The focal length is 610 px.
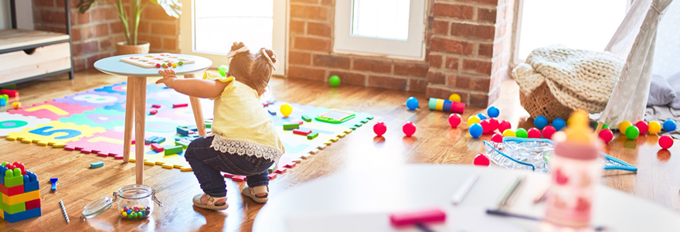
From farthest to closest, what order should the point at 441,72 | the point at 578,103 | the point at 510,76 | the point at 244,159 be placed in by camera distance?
the point at 510,76 → the point at 441,72 → the point at 578,103 → the point at 244,159

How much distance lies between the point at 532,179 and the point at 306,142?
1.71 meters

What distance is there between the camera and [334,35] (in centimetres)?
393

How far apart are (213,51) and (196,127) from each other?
167cm

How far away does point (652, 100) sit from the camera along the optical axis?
338 centimetres

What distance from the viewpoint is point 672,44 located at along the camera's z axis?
11.4 feet

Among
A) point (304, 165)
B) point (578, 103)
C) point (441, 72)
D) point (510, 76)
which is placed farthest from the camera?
point (510, 76)

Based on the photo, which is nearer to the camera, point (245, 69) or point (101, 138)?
point (245, 69)

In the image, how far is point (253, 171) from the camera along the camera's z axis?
6.34 feet

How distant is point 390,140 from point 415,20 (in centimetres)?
119

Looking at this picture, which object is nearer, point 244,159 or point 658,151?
point 244,159

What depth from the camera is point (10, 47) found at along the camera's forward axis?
3254 mm

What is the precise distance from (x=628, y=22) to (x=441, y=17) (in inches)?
37.4

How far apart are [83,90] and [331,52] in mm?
1523

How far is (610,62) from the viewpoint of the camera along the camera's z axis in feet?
9.87

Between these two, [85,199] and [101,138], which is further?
[101,138]

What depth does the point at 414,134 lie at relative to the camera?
2889mm

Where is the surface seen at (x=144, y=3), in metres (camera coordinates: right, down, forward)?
(-1.39, -0.80, 4.36)

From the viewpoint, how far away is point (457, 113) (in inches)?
130

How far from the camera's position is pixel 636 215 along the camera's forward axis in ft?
2.89

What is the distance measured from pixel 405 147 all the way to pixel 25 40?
7.26 ft

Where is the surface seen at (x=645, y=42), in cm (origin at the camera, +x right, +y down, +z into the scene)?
(137, -33, 275)

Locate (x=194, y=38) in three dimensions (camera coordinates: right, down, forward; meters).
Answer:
(-1.03, -0.55, 4.33)
